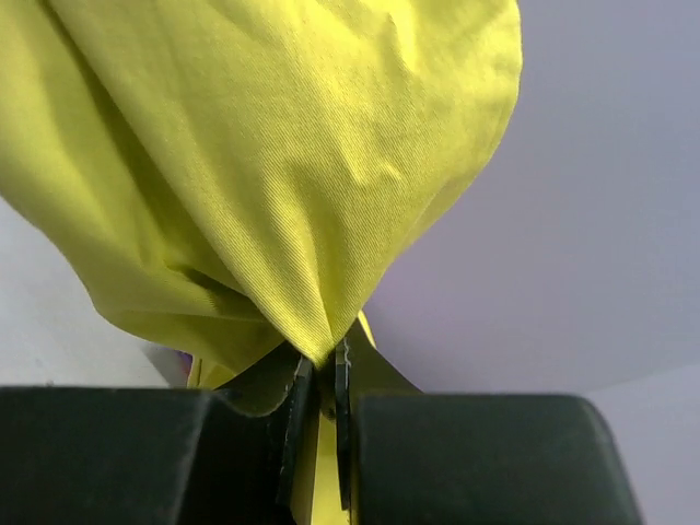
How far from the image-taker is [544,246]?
515 millimetres

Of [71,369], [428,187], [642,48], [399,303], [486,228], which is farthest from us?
[399,303]

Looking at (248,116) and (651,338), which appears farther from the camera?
(651,338)

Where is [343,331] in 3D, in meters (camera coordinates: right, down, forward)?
(-0.002, 0.016, 0.110)

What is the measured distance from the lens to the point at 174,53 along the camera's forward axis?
0.096m

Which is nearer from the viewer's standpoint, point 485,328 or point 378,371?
point 378,371

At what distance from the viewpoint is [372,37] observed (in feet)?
0.332

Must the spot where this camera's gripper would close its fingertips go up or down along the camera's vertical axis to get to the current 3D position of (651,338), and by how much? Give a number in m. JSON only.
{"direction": "down", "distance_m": 0.063}

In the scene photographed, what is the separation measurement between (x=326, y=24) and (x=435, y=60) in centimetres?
2.9

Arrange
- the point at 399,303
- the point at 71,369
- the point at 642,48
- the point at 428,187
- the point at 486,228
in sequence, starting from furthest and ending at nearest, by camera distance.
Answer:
the point at 399,303 → the point at 486,228 → the point at 71,369 → the point at 642,48 → the point at 428,187

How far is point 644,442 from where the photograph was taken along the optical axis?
441 mm

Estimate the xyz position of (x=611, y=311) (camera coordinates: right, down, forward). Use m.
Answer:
(0.308, 0.050, 0.501)

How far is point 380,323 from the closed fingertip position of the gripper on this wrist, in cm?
55.2

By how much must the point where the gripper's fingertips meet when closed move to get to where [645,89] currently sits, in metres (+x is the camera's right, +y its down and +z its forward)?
(0.282, -0.184, 0.245)

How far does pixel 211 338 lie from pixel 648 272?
49.1cm

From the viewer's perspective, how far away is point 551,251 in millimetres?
511

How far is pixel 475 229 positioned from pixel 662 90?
0.235m

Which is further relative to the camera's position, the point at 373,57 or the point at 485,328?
the point at 485,328

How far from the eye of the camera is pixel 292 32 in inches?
3.71

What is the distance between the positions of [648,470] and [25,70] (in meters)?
0.541

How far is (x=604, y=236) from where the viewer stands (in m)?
0.471

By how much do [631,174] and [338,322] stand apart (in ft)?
1.454

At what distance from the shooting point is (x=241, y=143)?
0.097 metres

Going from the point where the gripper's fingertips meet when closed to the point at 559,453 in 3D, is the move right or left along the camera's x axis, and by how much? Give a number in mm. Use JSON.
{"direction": "right", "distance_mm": 21}

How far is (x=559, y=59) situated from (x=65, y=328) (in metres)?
0.597

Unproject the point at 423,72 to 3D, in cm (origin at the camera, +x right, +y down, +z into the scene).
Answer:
(1.8, -4.8, 10.4)

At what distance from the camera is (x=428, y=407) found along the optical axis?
0.033m
